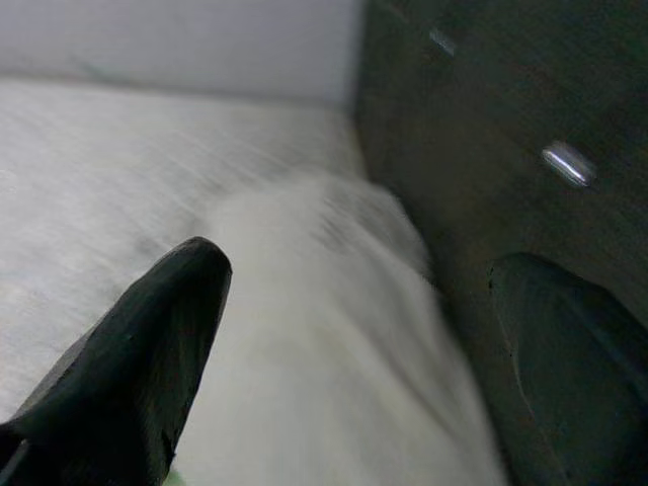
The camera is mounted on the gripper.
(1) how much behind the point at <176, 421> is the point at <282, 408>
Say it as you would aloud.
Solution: Twenty-one centimetres.
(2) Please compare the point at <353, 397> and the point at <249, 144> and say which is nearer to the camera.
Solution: The point at <353, 397>.
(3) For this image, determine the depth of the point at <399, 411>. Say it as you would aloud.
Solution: Twenty-nine centimetres.
